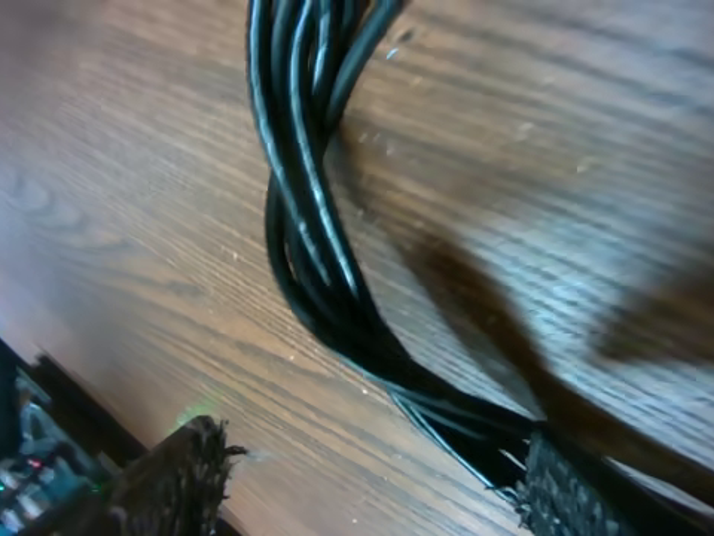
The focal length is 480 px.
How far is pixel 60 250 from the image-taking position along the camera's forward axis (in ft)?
0.93

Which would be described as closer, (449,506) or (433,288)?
(433,288)

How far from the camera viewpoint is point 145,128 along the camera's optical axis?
0.558 feet

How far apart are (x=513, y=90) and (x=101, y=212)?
19.7cm

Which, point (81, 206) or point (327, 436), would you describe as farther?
point (81, 206)

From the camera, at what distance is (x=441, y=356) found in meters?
0.13

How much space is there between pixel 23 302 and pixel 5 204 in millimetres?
120

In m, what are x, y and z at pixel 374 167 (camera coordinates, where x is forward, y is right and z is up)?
(0.115, 0.004, 0.024)

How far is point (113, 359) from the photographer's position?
1.025ft

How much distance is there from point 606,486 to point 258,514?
0.836ft

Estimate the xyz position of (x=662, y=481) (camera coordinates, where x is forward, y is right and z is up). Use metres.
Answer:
(0.104, 0.069, -0.048)

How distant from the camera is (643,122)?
0.08m

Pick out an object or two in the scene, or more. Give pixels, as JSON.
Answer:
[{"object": "cables", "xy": [301, 194]}]

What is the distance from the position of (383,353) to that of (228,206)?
3.07 inches

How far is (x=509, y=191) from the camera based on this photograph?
0.317 ft

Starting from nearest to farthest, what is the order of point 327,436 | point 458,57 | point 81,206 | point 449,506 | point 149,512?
1. point 149,512
2. point 458,57
3. point 449,506
4. point 327,436
5. point 81,206

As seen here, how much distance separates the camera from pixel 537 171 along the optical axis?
0.299 feet

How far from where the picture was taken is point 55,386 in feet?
1.34
